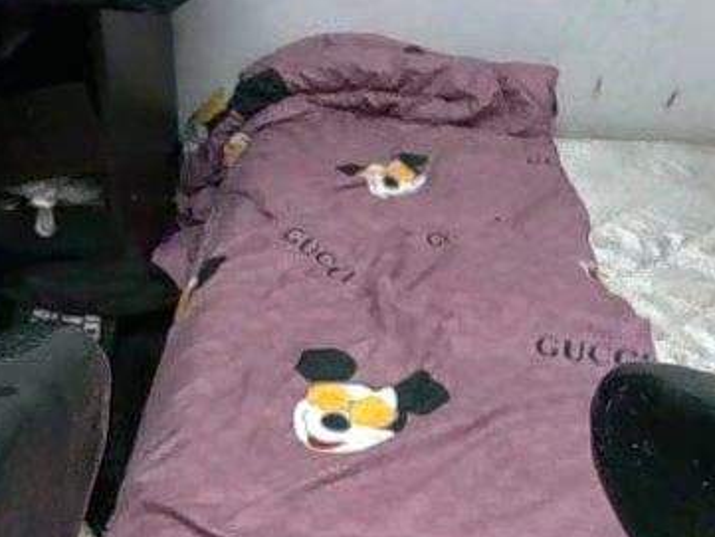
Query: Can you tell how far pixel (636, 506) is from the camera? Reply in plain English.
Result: I'd say 95 mm.
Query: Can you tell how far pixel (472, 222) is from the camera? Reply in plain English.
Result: I'd say 957 mm.
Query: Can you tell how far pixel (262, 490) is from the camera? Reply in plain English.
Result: I'd say 571 mm.
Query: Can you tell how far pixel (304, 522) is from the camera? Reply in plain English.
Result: I'd say 545 mm.
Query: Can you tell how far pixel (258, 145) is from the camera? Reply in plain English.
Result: I'd say 1160 mm.
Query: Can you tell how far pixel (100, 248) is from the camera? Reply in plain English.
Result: I'd say 1050 mm.
